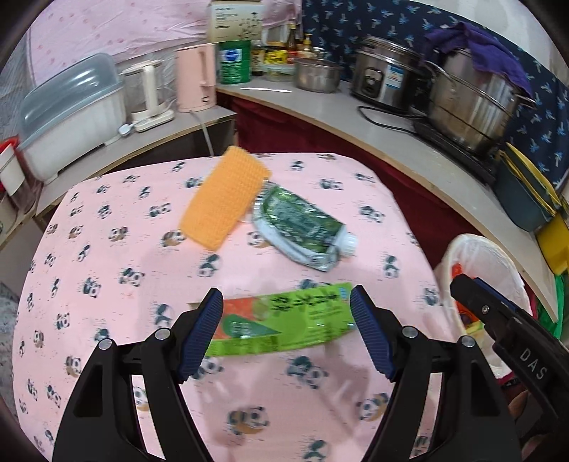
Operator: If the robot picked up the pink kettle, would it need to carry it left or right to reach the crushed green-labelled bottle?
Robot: Right
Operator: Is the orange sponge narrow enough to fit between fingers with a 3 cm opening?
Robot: No
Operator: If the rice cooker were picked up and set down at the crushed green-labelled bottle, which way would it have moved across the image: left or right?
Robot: Left
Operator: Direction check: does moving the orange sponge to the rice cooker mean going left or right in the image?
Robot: Right
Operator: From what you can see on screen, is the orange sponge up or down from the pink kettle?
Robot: Down
